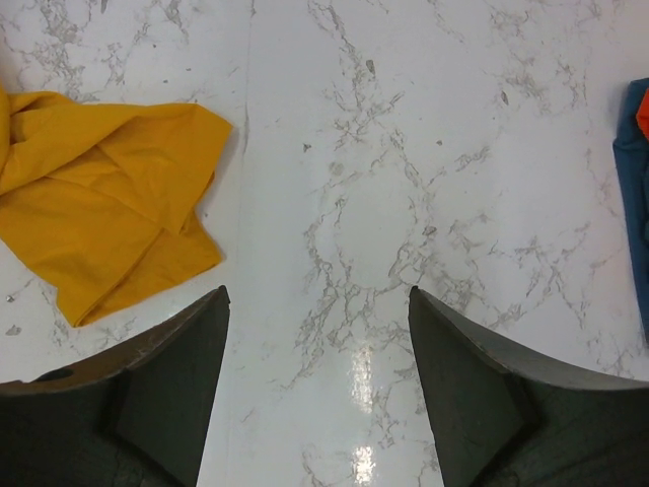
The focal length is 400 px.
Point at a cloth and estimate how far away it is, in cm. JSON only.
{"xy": [104, 183], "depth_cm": 31.4}
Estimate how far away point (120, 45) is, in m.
0.352
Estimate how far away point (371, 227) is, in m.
0.334
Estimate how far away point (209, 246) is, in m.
0.314
